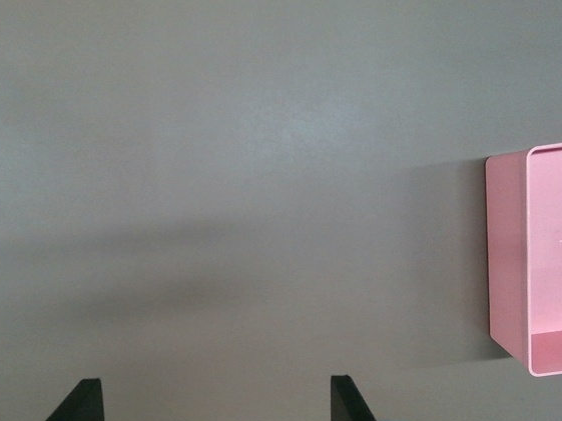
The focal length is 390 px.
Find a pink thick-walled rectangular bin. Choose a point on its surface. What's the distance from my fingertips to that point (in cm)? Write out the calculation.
Where the fingertips would meet: at (218, 382), depth ≈ 16.4 cm
Pink thick-walled rectangular bin: at (523, 179), depth ≈ 50.2 cm
Forward = object depth - fingertip depth = 50.2 - 16.4 = 33.8 cm
Right of the fingertips ≈ 37.7 cm
Down from the fingertips ≈ -14.1 cm
Straight-line distance = sqrt(forward^2 + right^2 + down^2) = sqrt(33.8^2 + 37.7^2 + (-14.1)^2) = 52.6 cm
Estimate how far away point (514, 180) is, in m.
0.521
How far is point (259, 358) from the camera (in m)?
0.634
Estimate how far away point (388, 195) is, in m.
0.590
